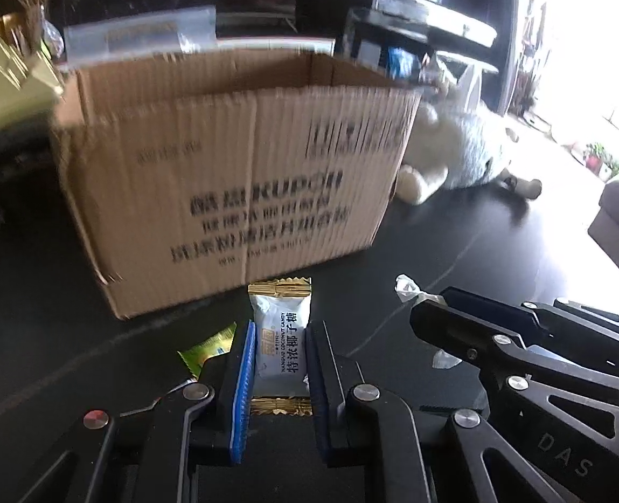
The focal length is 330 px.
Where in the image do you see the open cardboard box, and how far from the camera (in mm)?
(229, 171), 172 mm

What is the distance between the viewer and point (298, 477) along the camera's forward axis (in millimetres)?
165

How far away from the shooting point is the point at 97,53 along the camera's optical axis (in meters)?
0.291

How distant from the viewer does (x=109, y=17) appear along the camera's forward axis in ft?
3.180

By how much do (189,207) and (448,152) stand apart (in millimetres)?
340

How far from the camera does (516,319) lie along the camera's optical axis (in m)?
0.131

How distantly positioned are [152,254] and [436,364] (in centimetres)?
21.9

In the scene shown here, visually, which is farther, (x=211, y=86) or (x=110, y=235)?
(x=211, y=86)

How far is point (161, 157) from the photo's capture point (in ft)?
0.476

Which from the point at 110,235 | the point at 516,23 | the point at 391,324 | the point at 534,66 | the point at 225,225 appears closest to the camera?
the point at 110,235

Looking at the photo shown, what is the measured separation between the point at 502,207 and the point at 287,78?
355 mm

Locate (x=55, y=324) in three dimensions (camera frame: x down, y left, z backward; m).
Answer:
(0.058, 0.193, -0.194)

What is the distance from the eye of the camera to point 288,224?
227mm

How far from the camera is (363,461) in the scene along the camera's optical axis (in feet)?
0.223

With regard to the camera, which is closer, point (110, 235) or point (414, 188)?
point (110, 235)

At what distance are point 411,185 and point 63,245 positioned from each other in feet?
1.207

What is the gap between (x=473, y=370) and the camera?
0.236 meters

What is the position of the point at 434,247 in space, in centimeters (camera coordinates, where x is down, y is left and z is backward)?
(-0.4, -13.2, -33.3)
